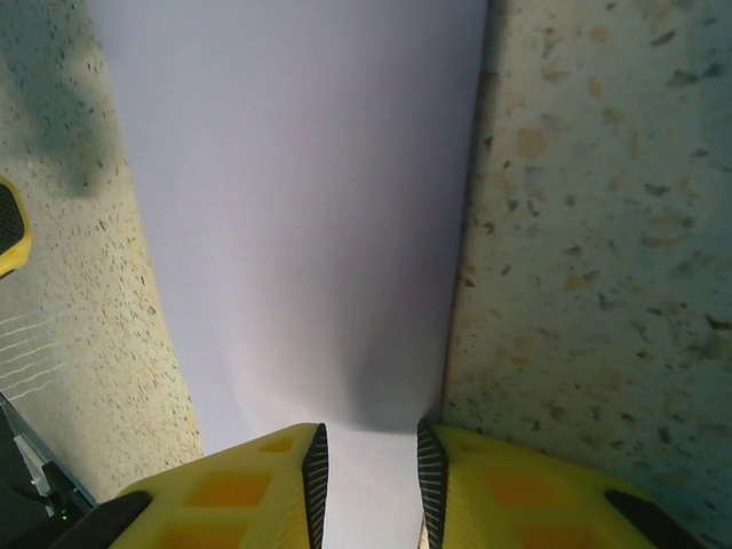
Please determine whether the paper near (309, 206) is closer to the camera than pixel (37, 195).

yes

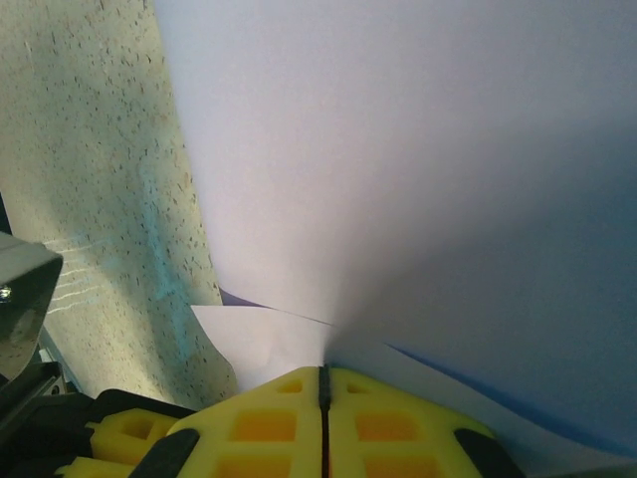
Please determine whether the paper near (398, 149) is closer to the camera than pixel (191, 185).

yes

